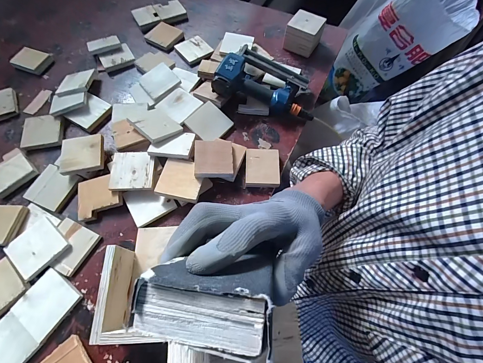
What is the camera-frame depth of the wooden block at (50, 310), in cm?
45.4
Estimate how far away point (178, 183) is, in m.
0.527
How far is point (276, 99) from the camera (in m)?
0.607
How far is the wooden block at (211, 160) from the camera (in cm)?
55.6
